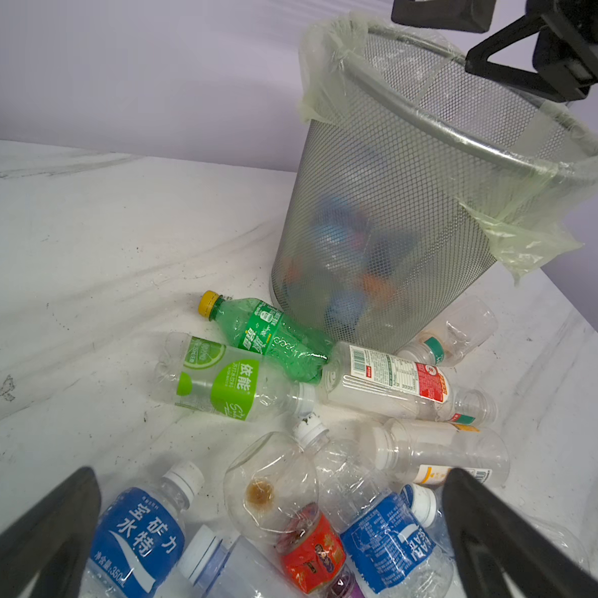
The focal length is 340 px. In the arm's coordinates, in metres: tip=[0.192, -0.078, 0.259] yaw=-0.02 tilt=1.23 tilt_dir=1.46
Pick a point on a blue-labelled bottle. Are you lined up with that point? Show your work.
Blue-labelled bottle: at (140, 539)
Where the gripper would land if lowered straight down: (195, 582)
Offset right in the picture ~ -0.042 m
Offset up in the picture ~ 0.019 m
Picture right, in the arm's axes = (cos(yaw), sin(yaw)) = (cos(-0.02), sin(-0.02)) = (1.000, -0.020)
Picture up, in the arm's axes = (-sin(yaw), cos(yaw)) = (0.020, 1.000)
Move = offset right * picture right + offset up * picture up = -0.042 * (1.000, -0.020) + 0.019 * (0.020, 1.000) = (-0.042, 0.020) m
New position = tip + move = (0.192, -0.078) + (-0.042, 0.020) = (0.150, -0.058) m
Distance to move = sqrt((-0.042)**2 + 0.020**2) = 0.047 m
Lined up (within 0.02 m)? 0.047 >= 0.02, so no
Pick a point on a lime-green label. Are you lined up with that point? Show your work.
Lime-green label: at (223, 384)
Where the gripper would land if lowered straight down: (195, 582)
Offset right in the picture ~ 0.003 m
Offset up in the picture ~ 0.135 m
Picture right, in the arm's axes = (cos(yaw), sin(yaw)) = (cos(-0.02), sin(-0.02)) = (1.000, -0.020)
Picture up, in the arm's axes = (-sin(yaw), cos(yaw)) = (0.020, 1.000)
Move = offset right * picture right + offset up * picture up = 0.003 * (1.000, -0.020) + 0.135 * (0.020, 1.000) = (0.006, 0.135) m
New position = tip + move = (0.192, -0.078) + (0.006, 0.135) = (0.198, 0.057) m
Distance to move = sqrt(0.006**2 + 0.135**2) = 0.135 m
Lined up (within 0.02 m)? 0.135 >= 0.02, so no
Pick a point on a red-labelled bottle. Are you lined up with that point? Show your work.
Red-labelled bottle: at (314, 554)
Where the gripper would land if lowered straight down: (195, 582)
Offset right in the picture ~ 0.087 m
Offset up in the picture ~ 0.016 m
Picture right, in the arm's axes = (cos(yaw), sin(yaw)) = (cos(-0.02), sin(-0.02)) = (1.000, -0.020)
Picture up, in the arm's axes = (-sin(yaw), cos(yaw)) = (0.020, 1.000)
Move = offset right * picture right + offset up * picture up = 0.087 * (1.000, -0.020) + 0.016 * (0.020, 1.000) = (0.087, 0.014) m
New position = tip + move = (0.192, -0.078) + (0.087, 0.014) = (0.279, -0.064) m
Distance to move = sqrt(0.087**2 + 0.014**2) = 0.088 m
Lined up (within 0.02 m)? 0.088 >= 0.02, so no
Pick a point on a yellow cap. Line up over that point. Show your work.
Yellow cap: at (209, 304)
Where the gripper would land if lowered straight down: (195, 582)
Offset right in the picture ~ -0.020 m, after correcting for the viewing angle (in raw pixels, the point is right of the landing spot)
Offset up in the picture ~ 0.235 m
Picture right, in the arm's axes = (cos(yaw), sin(yaw)) = (cos(-0.02), sin(-0.02)) = (1.000, -0.020)
Picture up, in the arm's axes = (-sin(yaw), cos(yaw)) = (0.020, 1.000)
Move = offset right * picture right + offset up * picture up = -0.020 * (1.000, -0.020) + 0.235 * (0.020, 1.000) = (-0.015, 0.235) m
New position = tip + move = (0.192, -0.078) + (-0.015, 0.235) = (0.177, 0.157) m
Distance to move = sqrt((-0.015)**2 + 0.235**2) = 0.235 m
Lined up before the move (within 0.02 m)? 0.235 >= 0.02, so no
